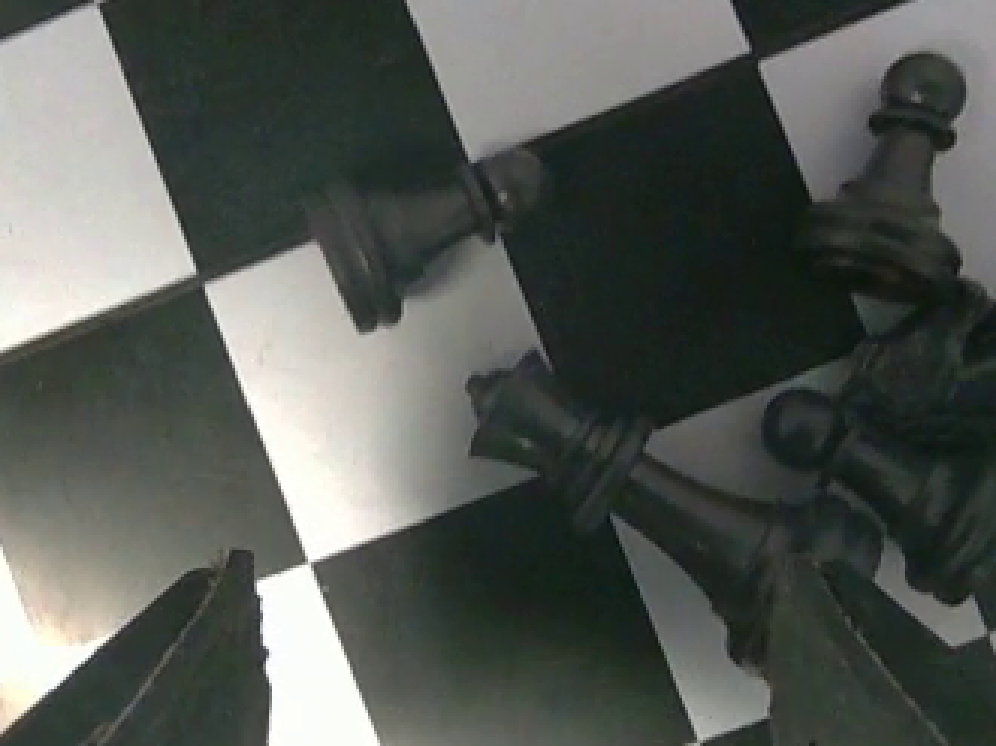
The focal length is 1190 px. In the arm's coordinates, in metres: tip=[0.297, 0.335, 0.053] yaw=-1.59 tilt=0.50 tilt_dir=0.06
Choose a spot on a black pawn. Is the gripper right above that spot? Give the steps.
Black pawn: at (384, 240)
Spot straight below the gripper: (527, 547)
Error right in the image: about -0.013 m
Error up in the image: about 0.032 m
Image right, in the arm's axes = (cos(yaw), sin(yaw)) = (cos(-1.59), sin(-1.59)) = (-0.019, -1.000)
Image up, in the arm's axes = (-sin(yaw), cos(yaw)) = (1.000, -0.019)
Move = error right * image right + error up * image up = -0.013 * (-0.019, -1.000) + 0.032 * (1.000, -0.019) = (0.032, 0.012) m
New position = tip + move = (0.297, 0.335) + (0.032, 0.012) = (0.329, 0.347) m
Length of the move = sqrt(0.032^2 + 0.012^2) = 0.034 m
Lined up (within 0.02 m)? 0.034 >= 0.02, so no
